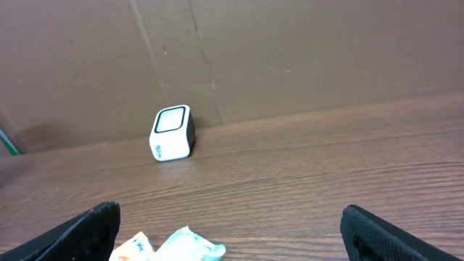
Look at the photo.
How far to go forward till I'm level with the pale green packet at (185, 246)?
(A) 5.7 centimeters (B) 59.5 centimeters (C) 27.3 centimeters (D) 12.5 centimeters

D

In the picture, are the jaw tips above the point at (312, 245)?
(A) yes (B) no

A

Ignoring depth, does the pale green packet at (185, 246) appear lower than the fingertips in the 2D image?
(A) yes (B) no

A

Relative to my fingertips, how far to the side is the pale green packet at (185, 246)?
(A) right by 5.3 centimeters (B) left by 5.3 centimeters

B

